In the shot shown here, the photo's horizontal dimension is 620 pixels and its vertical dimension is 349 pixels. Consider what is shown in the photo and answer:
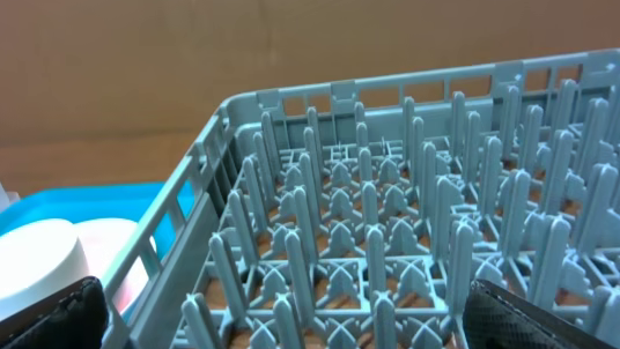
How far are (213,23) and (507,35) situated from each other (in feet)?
1.400

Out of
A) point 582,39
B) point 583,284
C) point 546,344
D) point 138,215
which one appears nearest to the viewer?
point 546,344

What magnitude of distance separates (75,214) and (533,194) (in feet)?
1.755

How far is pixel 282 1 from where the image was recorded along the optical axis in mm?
537

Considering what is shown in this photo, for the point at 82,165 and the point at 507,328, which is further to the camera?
the point at 82,165

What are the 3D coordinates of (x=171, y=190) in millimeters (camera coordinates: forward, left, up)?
(297, 112, -13)

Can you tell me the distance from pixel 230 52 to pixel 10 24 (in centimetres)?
39.9

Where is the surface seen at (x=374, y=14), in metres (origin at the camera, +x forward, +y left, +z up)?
(0.535, -0.091, 0.229)

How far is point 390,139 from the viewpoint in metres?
0.484

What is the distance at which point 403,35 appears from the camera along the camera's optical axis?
21.48 inches

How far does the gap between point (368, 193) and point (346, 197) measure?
0.051 m

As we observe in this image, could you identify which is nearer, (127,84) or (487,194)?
(487,194)

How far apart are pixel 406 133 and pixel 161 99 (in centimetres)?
42.9

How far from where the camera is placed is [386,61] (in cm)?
56.8

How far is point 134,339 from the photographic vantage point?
0.750 feet

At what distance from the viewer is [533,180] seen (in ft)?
1.284

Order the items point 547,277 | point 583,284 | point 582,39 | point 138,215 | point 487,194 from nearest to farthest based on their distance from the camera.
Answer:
point 547,277
point 583,284
point 487,194
point 138,215
point 582,39

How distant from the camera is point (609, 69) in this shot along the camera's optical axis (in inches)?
17.42

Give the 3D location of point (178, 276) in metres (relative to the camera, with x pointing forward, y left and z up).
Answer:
(0.289, 0.103, -0.080)

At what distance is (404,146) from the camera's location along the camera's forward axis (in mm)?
467

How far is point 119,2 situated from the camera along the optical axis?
56.2 cm

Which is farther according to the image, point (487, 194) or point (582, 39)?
point (582, 39)

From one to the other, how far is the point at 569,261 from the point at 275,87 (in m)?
0.453
